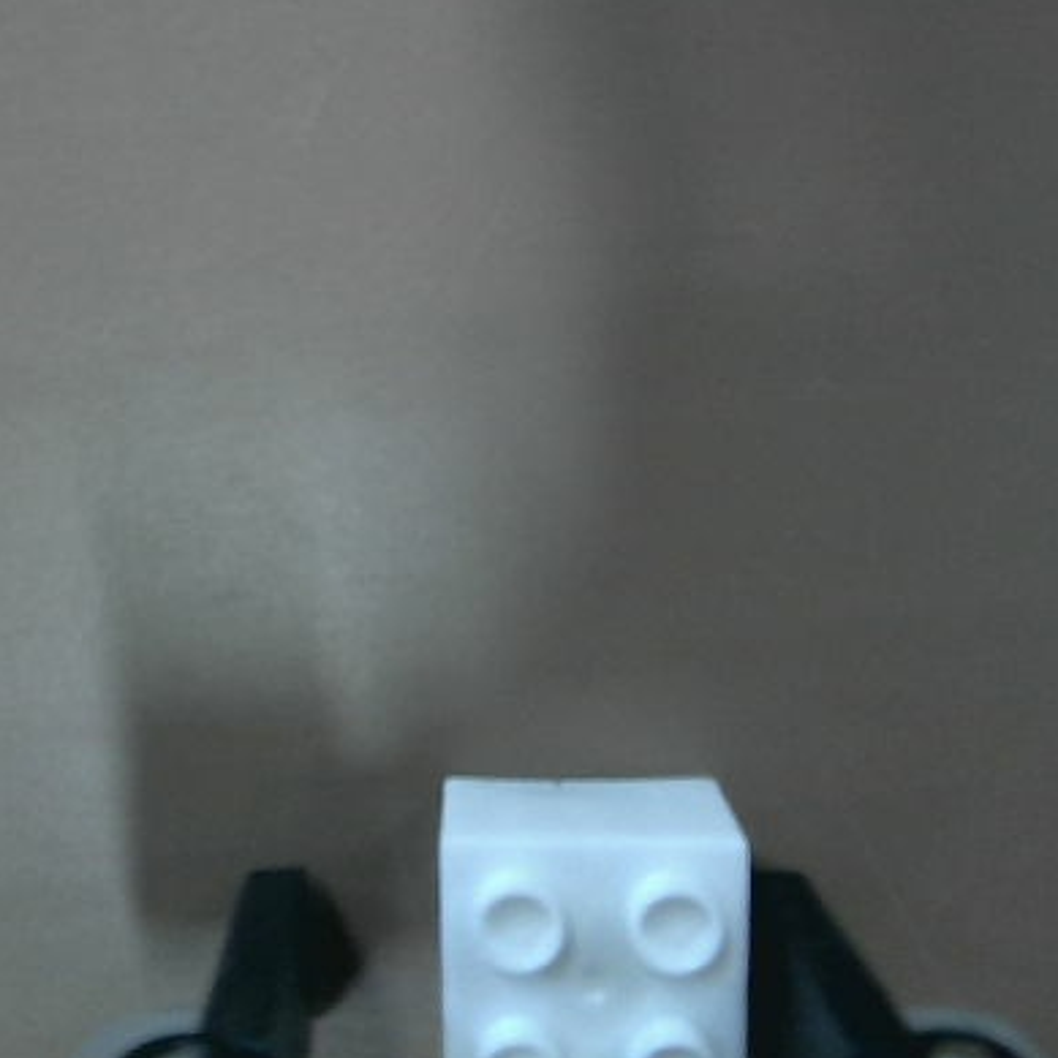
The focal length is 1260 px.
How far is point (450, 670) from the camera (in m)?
0.152
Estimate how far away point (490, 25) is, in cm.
14.5
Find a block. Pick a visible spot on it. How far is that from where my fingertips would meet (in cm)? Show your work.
Where the fingertips would meet: at (534, 922), depth: about 16.0 cm
Block: at (596, 898), depth: about 13.5 cm
Forward = object depth - fingertip depth = 13.5 - 16.0 = -2.5 cm
Right of the fingertips: about 0.5 cm
Down from the fingertips: about -1.1 cm
Straight-line distance = sqrt(forward^2 + right^2 + down^2) = sqrt((-2.5)^2 + 0.5^2 + (-1.1)^2) = 2.8 cm
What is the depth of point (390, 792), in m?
0.154
